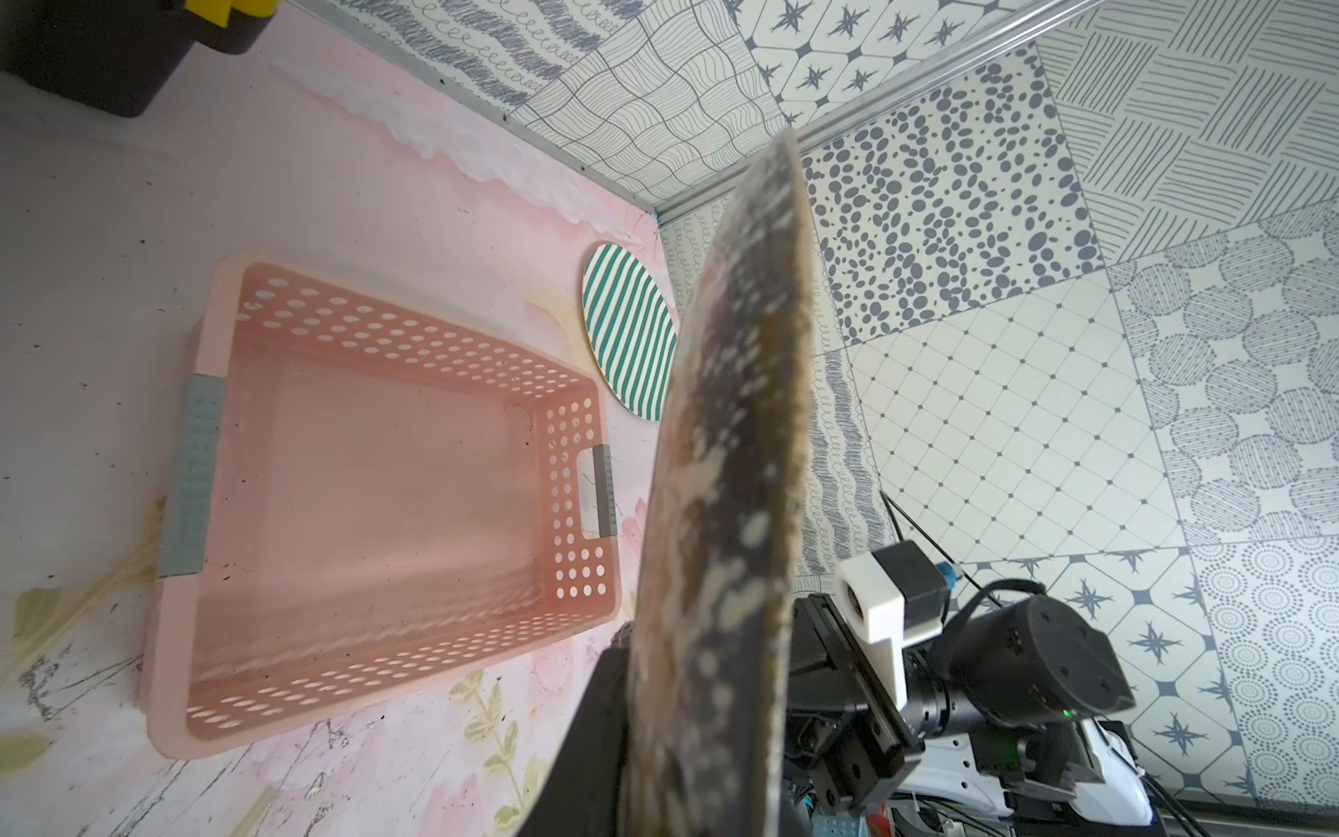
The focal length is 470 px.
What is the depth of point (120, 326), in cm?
24.8
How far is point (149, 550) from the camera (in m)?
0.238
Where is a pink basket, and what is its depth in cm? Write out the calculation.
Position in the image: (378, 492)
Opposite edges: (167, 502), (618, 568)
Size in pixels = sqrt((618 - 167)**2 + (568 - 502)**2) = 456 px
Actual size ~ 29.6 cm
Distance = focal length * actual size / size in pixels = 470 * 29.6 / 456 = 30.5 cm
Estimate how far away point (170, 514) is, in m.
0.190
